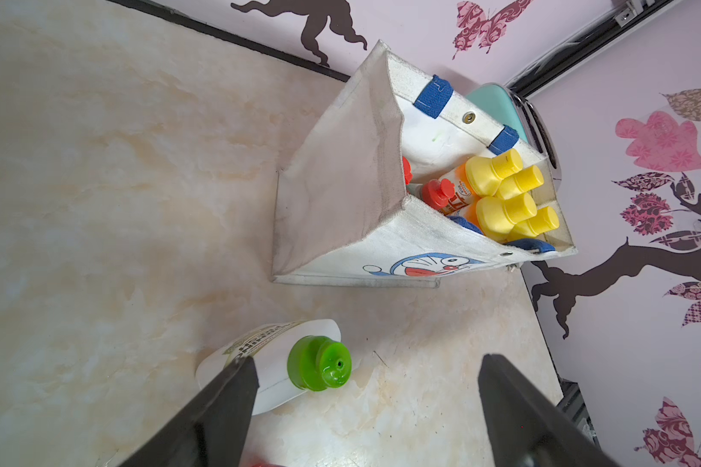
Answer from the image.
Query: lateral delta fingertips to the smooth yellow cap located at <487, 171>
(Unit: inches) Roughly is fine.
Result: About 6 in to the right.
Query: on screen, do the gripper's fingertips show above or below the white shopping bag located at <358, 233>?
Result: In the picture, the gripper's fingertips are below the white shopping bag located at <358, 233>.
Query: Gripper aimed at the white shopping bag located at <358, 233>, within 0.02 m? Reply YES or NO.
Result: NO
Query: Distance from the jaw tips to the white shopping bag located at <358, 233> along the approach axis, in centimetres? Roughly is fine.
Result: Around 15 cm to go.
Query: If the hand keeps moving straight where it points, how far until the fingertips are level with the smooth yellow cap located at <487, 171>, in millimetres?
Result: Estimated 277 mm.
